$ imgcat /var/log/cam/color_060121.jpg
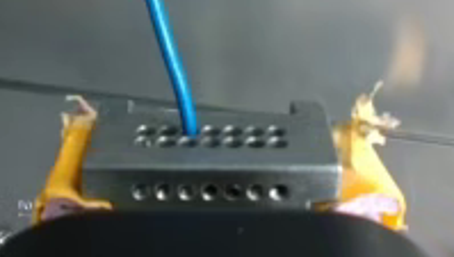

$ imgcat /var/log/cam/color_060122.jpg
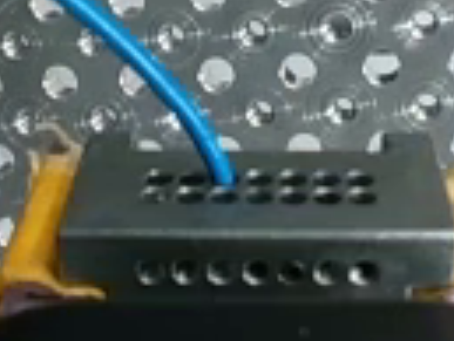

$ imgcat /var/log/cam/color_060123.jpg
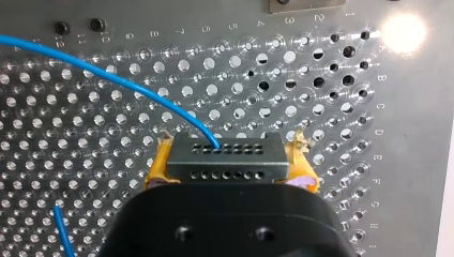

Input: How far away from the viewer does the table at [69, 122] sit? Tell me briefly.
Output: Approximately 282 millimeters.
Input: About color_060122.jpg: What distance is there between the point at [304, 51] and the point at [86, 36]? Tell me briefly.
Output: Somewhere around 54 millimeters.
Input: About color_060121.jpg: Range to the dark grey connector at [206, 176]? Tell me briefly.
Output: Its depth is about 112 millimeters.
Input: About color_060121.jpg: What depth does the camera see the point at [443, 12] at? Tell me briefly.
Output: Maybe 234 millimeters.
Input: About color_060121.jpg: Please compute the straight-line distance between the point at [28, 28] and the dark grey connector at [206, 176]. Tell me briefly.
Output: Approximately 187 millimeters.
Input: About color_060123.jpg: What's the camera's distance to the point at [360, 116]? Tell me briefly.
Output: 241 millimeters or so.
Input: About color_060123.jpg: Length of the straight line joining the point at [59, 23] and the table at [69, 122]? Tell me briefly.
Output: Roughly 82 millimeters in a straight line.
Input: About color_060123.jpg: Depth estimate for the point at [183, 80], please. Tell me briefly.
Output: It's 254 millimeters away.
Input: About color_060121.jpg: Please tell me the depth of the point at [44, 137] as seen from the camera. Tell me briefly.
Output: 287 millimeters, roughly.
